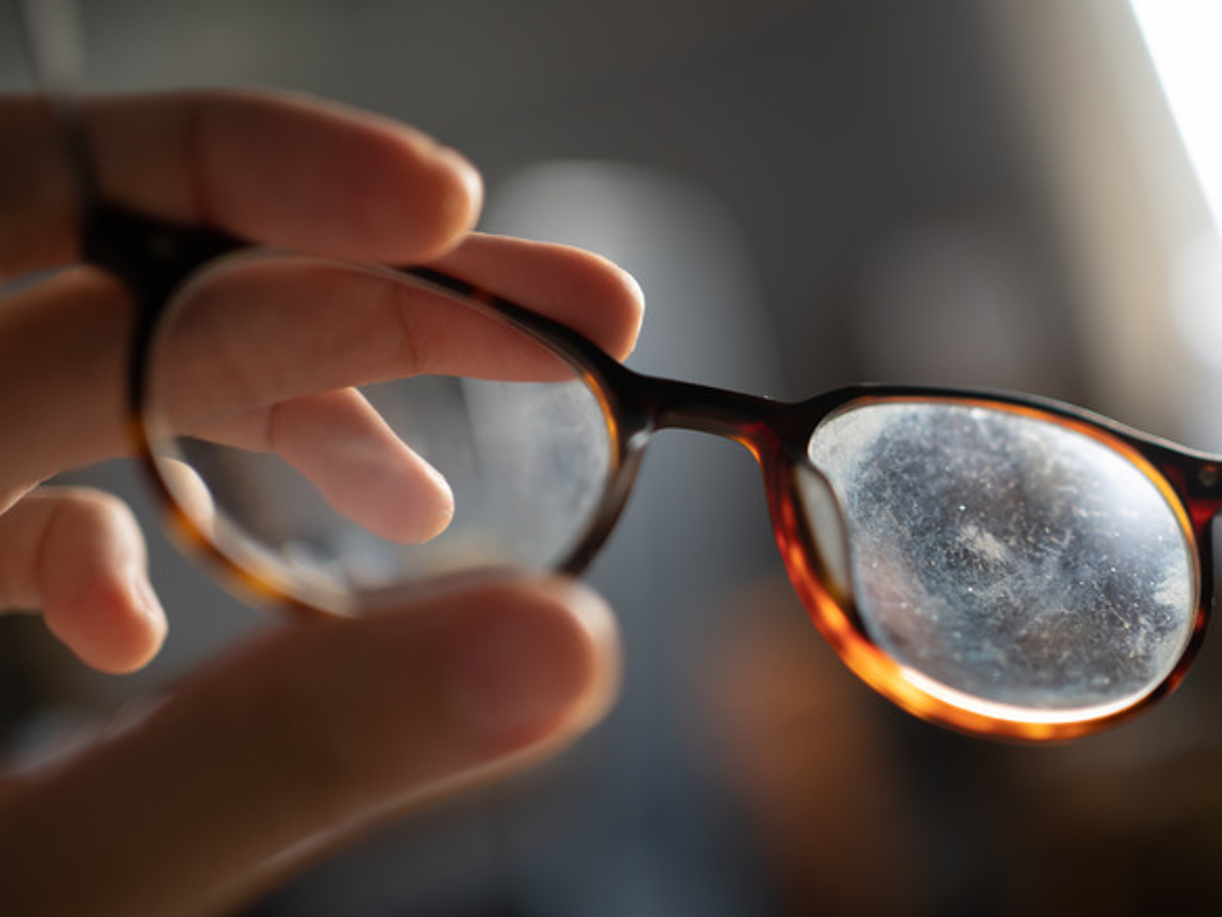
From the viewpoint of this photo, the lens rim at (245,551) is 10cm away.
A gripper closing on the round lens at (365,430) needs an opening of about 5cm.
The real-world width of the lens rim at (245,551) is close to 4cm.
